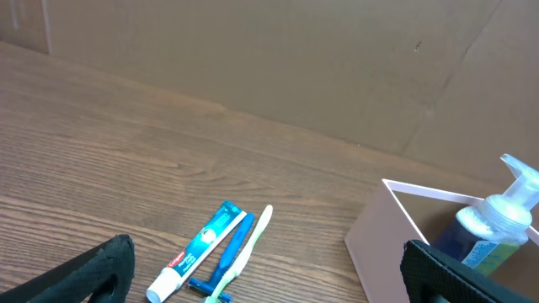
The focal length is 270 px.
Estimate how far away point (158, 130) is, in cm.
44.5
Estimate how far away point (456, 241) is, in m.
0.30
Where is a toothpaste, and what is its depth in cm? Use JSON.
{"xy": [229, 215], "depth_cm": 31.7}
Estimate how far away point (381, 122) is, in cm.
61.6
